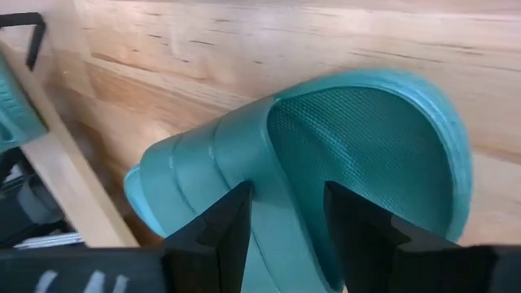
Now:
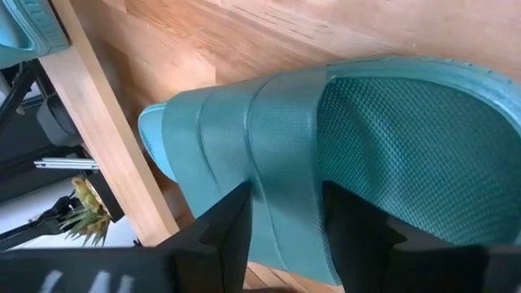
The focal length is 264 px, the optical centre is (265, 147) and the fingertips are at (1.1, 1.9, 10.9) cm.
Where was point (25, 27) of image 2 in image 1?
[6, 122]
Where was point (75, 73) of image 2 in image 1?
[54, 154]
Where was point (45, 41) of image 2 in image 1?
[25, 132]
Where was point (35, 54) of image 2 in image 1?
[16, 144]
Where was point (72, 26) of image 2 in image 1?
[49, 116]
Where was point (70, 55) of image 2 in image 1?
[48, 139]
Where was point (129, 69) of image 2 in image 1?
[103, 143]
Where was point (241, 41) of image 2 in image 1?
[185, 112]
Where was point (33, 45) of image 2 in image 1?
[15, 136]
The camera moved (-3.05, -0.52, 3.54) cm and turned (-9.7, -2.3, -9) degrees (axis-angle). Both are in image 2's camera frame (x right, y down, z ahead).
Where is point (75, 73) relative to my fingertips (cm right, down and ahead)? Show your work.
Match in image 1: (54, 154)
Lens distortion: small
With the camera's turn undone = (54, 154) rotated by (9.7, 2.3, 9) degrees = (72, 78)
Disparity in y = 78 − 73 = 5 px, too small to triangulate
Depth by eye ≈ 25.1 cm
Right of the camera ≈ -18.4 cm
Down from the camera ≈ -7.2 cm
From the fingertips = (right, down, depth) − fingertips = (-18.4, -7.2, 25.1) − (1.1, 1.9, 10.9) = (-19.5, -9.1, 14.2) cm
If I closed now, would that point be between the fingertips? no
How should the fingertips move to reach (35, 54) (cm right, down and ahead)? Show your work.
Match in image 1: (16, 144)
Lens distortion: small
With the camera's turn undone = (16, 144) rotated by (9.7, 2.3, 9) degrees = (36, 62)
Disparity in y = 62 − 54 = 8 px, too small to triangulate
Depth by eye ≈ 21.3 cm
Right of the camera ≈ -18.9 cm
Down from the camera ≈ -7.6 cm
From the fingertips = (right, down, depth) − fingertips = (-18.9, -7.6, 21.3) − (1.1, 1.9, 10.9) = (-20.0, -9.5, 10.4) cm
If I closed now, would that point be between the fingertips? no
